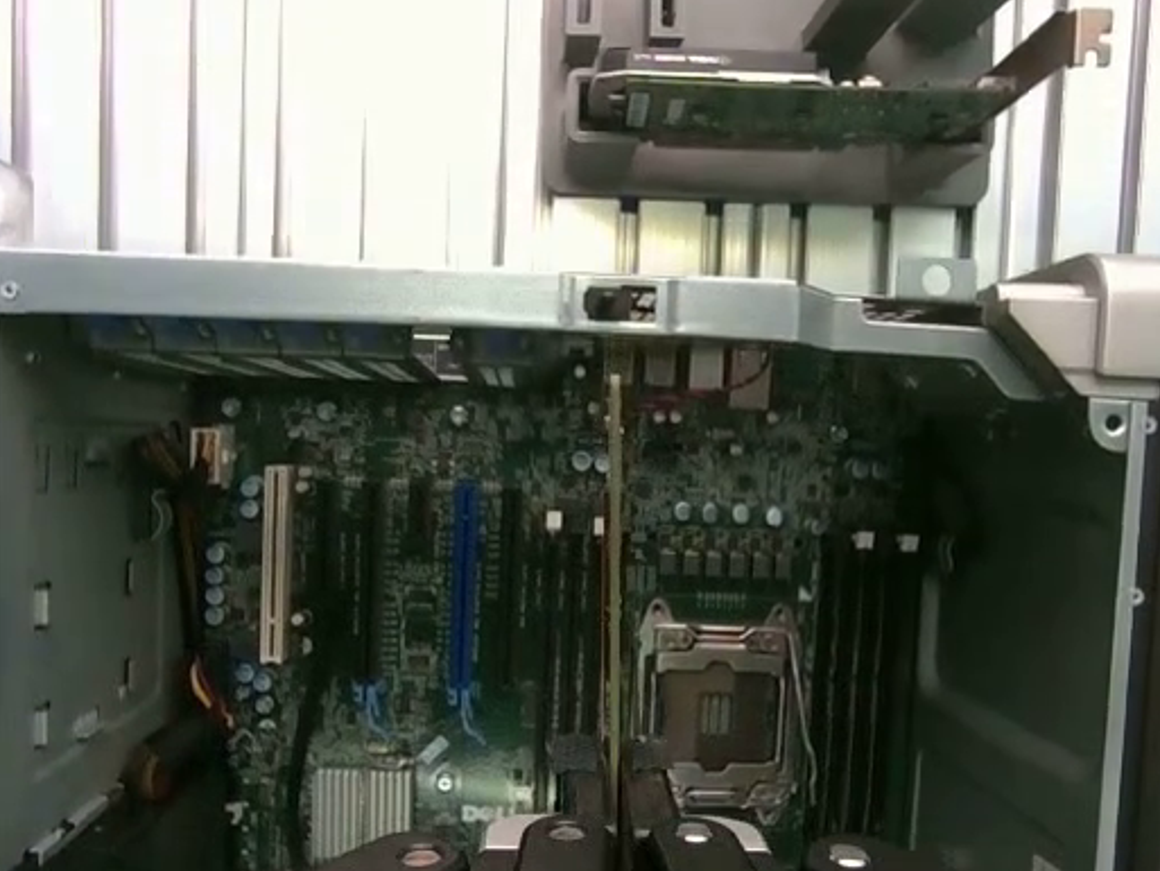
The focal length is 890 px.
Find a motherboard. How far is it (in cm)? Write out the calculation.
Location: (426, 589)
Opposite edges: (206, 638), (887, 579)
Span in pixels = √((887 − 206)² + (638 − 579)²) = 684 px
Physical span ≈ 30.5 cm
Distance from the camera = focal length × physical span ÷ span in pixels = 890 × 30.5 ÷ 684 = 39.7 cm
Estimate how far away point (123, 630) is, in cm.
33.2
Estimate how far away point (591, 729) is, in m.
0.40
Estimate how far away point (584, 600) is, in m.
0.40
